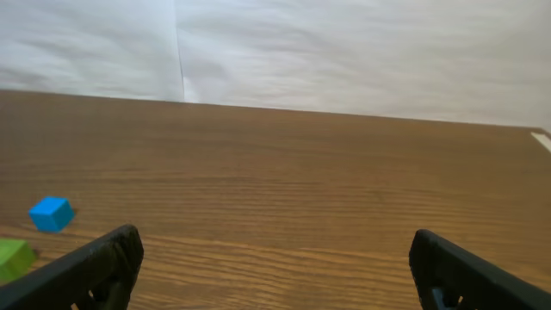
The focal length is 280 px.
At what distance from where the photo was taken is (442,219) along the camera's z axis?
14.40 inches

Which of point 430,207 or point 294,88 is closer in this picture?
point 430,207

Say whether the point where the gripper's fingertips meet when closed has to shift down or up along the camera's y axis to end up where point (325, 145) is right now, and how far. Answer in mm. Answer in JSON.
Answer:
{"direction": "up", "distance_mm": 52}

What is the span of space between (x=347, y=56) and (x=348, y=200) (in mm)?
318

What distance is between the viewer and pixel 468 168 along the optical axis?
18.52 inches

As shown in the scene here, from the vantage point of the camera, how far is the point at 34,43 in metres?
0.60

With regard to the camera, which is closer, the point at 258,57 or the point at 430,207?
the point at 430,207

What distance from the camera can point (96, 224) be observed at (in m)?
0.33

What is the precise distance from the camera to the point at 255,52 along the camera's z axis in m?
0.57

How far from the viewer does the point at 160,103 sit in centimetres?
62.9

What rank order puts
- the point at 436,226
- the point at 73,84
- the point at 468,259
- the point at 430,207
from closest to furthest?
the point at 468,259 → the point at 436,226 → the point at 430,207 → the point at 73,84

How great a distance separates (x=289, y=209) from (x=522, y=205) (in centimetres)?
33.2

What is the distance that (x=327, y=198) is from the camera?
389mm

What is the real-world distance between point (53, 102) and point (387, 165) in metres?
0.70

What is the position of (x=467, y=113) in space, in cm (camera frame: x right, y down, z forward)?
(42.1, -9.8, 61.1)

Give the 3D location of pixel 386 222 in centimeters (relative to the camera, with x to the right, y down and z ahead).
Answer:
(14.1, 8.1, 35.5)

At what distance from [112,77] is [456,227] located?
703 mm

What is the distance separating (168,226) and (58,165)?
23.0 cm

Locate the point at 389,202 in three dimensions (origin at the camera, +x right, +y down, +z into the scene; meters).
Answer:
(0.159, 0.061, 0.387)

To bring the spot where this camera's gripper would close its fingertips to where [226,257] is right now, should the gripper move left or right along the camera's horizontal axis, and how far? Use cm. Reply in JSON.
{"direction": "left", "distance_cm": 5.1}

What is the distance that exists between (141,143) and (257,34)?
0.985 feet

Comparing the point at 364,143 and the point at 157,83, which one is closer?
the point at 364,143

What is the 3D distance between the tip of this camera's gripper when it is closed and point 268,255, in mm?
218

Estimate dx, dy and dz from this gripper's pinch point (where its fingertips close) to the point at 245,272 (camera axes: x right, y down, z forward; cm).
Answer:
(-2.9, 8.6, 18.6)

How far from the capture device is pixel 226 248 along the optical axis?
12.17 inches

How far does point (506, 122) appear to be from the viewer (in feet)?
2.03

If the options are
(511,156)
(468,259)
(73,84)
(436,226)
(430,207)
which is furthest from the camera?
(73,84)
